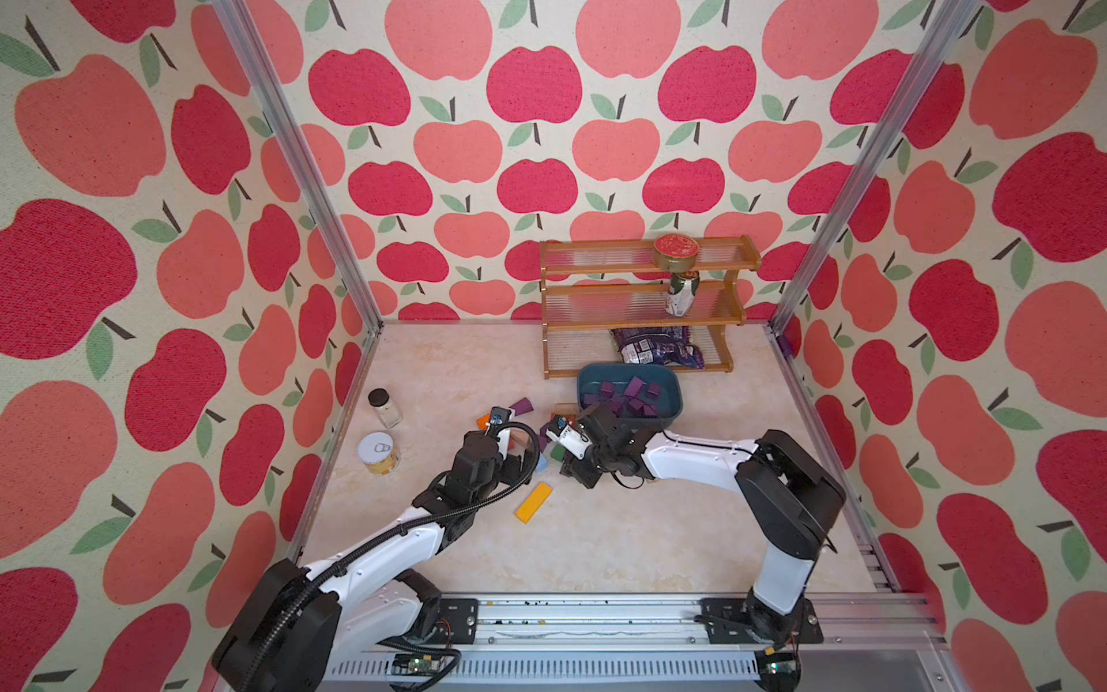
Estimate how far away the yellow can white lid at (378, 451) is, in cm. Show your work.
Edges: (362, 435), (394, 467)
True size ≈ 10.0 cm
Size in the image = √((394 - 362)² + (467 - 435)²) = 45 px
Focal length ≈ 420 px
Distance = focal length × true size / size in the image = 420 × 10.0 / 45 = 93.3 cm
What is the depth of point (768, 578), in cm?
61.1
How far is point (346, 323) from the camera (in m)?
1.109
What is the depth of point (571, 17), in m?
0.751
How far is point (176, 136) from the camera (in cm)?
60.6
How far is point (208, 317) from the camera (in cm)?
67.2
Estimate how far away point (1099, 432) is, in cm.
52.4
